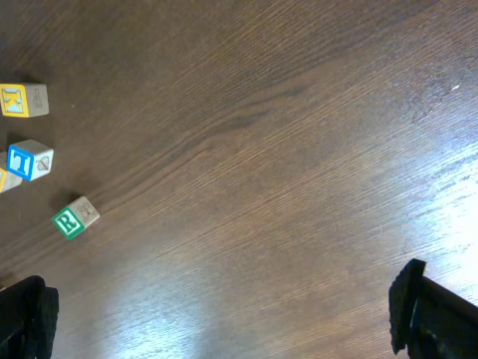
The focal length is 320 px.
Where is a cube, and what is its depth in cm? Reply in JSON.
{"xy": [78, 215], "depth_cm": 33.9}
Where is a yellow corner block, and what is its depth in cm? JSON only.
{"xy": [12, 91], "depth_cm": 30.5}
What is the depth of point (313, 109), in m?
0.279
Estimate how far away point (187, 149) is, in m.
0.316
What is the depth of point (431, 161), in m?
0.271
